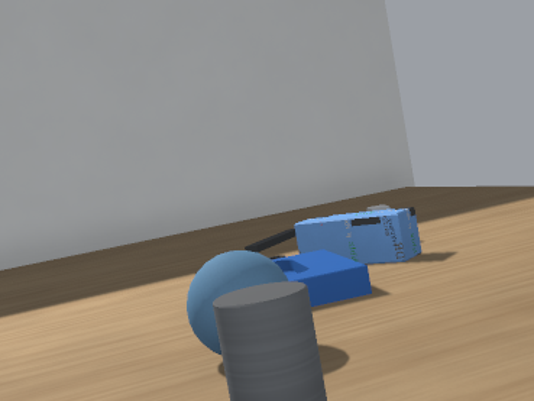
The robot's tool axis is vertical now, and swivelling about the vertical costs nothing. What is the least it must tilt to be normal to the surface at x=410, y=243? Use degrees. 89 deg.
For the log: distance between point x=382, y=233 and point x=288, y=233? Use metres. 0.193 meters.
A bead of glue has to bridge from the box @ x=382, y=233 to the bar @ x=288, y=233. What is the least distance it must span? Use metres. 0.096 meters.
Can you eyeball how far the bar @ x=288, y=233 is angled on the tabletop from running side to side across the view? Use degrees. 62 deg.
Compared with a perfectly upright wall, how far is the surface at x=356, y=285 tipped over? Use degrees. 0 deg.
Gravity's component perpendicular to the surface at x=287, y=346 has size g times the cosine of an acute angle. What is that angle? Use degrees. 90 deg.
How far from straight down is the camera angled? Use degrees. 86 deg.
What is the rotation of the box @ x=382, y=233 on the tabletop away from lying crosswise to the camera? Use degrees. 35 deg.
